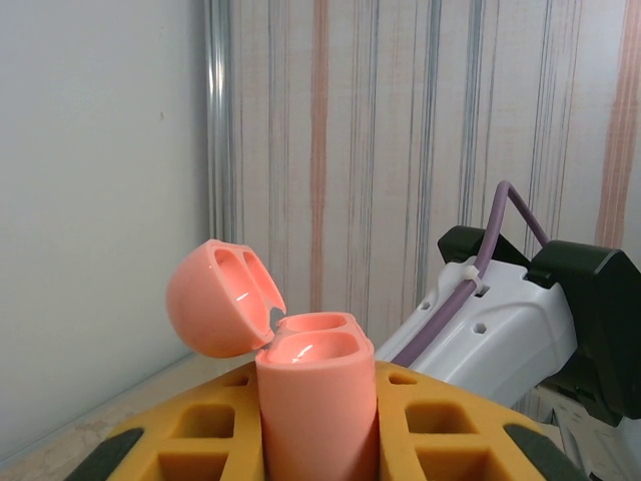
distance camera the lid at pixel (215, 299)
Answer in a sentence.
The camera sees the lid at pixel (215, 299) at a depth of 73 mm.
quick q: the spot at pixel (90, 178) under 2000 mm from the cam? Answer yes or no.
yes
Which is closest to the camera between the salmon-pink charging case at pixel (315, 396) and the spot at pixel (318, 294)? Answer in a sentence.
Of the salmon-pink charging case at pixel (315, 396) and the spot at pixel (318, 294), the camera is closer to the salmon-pink charging case at pixel (315, 396).
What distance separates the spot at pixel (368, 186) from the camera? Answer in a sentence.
As far as I can tell, the spot at pixel (368, 186) is 795 mm from the camera.
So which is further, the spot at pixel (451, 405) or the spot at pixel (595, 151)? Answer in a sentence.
Measured from the camera, the farther of the spot at pixel (451, 405) and the spot at pixel (595, 151) is the spot at pixel (595, 151).
